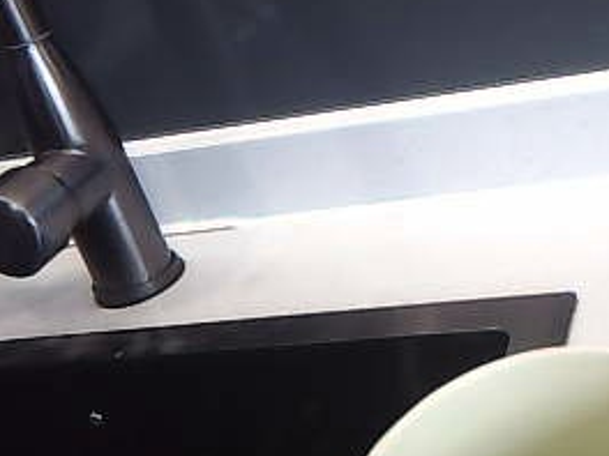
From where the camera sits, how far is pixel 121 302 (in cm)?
58.4

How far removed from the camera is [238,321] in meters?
0.52

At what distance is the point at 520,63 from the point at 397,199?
0.10 meters

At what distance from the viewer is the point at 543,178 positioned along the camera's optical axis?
0.54 metres

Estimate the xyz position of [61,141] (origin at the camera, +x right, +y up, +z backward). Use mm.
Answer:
(-118, 43, -549)

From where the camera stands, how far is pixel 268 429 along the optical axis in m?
0.49

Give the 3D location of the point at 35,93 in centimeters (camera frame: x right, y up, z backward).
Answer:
(-12.9, 6.6, -54.2)

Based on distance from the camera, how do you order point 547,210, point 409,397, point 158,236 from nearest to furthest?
point 409,397, point 547,210, point 158,236

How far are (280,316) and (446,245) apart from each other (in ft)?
0.29

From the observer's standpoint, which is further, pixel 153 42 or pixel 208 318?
pixel 153 42

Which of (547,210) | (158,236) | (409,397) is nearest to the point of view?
(409,397)

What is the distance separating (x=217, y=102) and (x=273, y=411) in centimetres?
20.2

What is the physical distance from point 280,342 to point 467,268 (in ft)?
0.30

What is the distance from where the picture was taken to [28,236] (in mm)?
507

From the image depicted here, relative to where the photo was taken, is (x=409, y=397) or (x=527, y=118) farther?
(x=527, y=118)

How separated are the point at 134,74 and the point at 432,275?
0.23 meters

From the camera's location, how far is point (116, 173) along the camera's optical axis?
1.852 feet

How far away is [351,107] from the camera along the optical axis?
0.58 metres

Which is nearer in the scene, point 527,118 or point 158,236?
point 527,118

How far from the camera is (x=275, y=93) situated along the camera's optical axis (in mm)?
596

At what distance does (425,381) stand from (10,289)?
29.9 centimetres

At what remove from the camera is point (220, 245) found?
609 mm

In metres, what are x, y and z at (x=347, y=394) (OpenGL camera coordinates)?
(0.019, -0.074, -0.470)
